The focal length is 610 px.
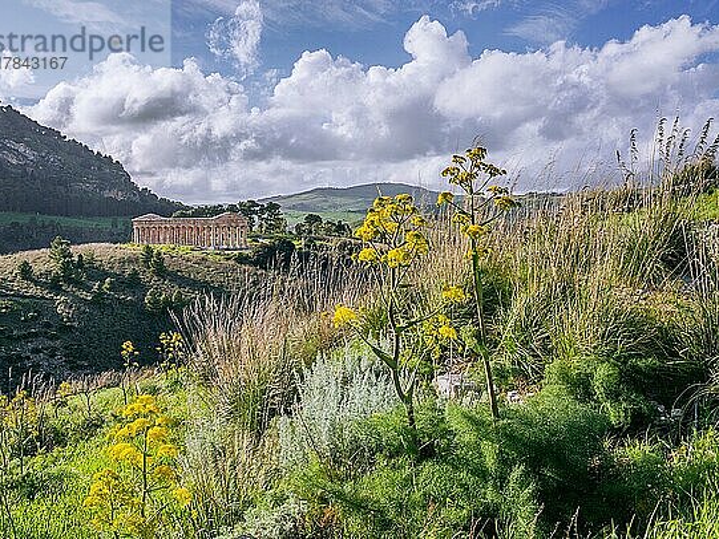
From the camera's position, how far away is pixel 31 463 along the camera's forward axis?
543cm

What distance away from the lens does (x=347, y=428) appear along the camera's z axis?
11.7 feet

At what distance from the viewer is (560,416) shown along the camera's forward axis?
2934 millimetres

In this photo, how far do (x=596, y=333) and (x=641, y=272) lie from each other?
1.23 meters

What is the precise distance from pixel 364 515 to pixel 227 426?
6.58ft

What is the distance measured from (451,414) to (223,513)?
1.38m

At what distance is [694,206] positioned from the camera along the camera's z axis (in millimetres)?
6105

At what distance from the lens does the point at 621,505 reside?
9.33 ft

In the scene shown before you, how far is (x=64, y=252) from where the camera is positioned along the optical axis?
4291cm

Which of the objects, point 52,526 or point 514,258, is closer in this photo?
point 52,526

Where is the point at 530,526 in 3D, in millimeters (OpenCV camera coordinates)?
(714, 1071, 2531)

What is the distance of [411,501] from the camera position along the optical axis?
9.14ft

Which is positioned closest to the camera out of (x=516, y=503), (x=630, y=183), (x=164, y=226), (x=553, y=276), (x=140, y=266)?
(x=516, y=503)

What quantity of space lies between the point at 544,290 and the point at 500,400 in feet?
4.32

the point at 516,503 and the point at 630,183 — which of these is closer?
the point at 516,503

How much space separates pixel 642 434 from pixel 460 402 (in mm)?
1135

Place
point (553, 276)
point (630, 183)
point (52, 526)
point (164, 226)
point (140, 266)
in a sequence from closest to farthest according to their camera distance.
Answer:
point (52, 526)
point (553, 276)
point (630, 183)
point (140, 266)
point (164, 226)

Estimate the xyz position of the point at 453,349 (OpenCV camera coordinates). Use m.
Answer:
(0.78, 0.67, 5.05)

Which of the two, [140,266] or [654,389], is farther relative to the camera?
[140,266]

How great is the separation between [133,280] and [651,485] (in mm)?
44203

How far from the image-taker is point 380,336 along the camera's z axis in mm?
4662

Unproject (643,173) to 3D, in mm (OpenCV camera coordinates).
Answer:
(3055, -1034, 6509)

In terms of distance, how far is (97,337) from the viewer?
38273 millimetres
